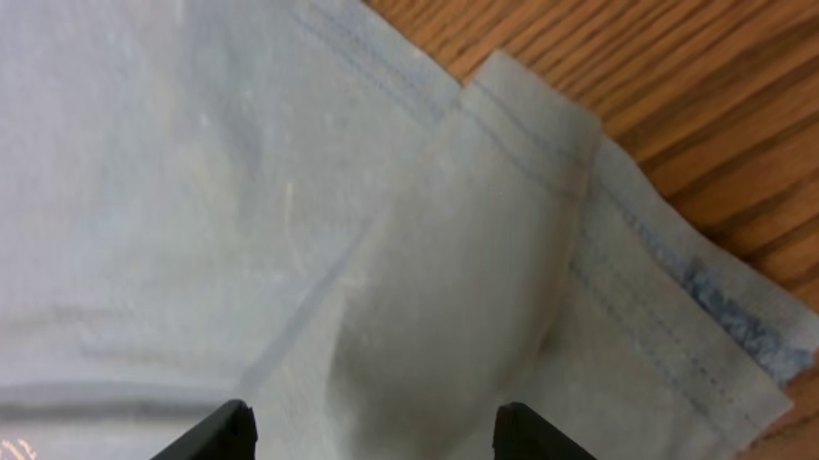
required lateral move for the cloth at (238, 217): left
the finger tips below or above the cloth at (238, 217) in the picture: below
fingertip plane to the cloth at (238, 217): 3.0 in
